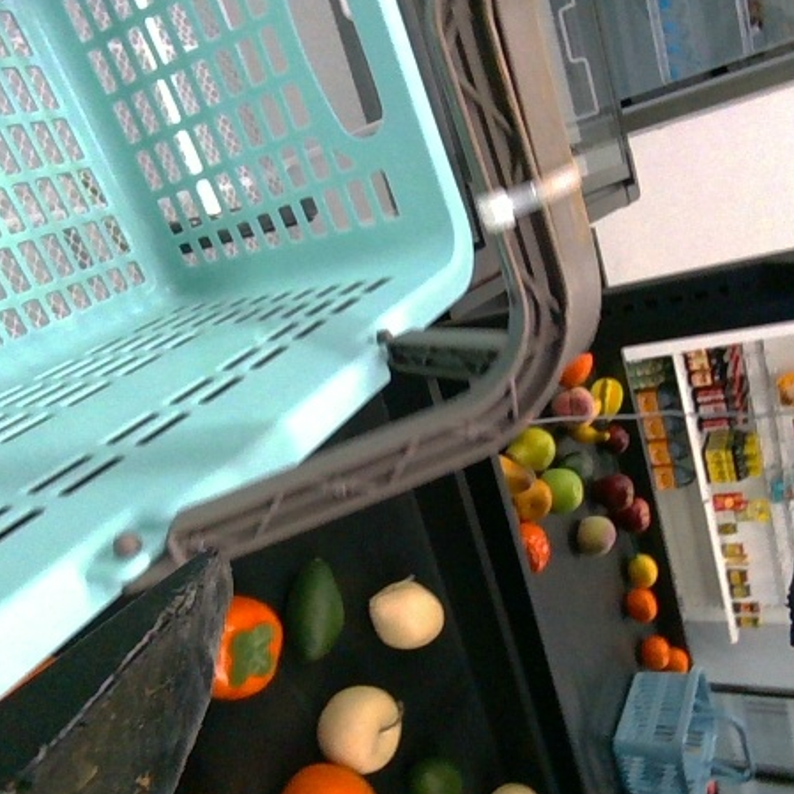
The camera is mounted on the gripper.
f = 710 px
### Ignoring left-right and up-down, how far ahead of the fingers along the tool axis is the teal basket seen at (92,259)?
about 0.297 meters

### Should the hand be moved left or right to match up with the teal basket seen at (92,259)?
left

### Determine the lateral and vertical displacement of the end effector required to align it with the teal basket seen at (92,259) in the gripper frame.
left 0.199 meters; down 0.041 meters

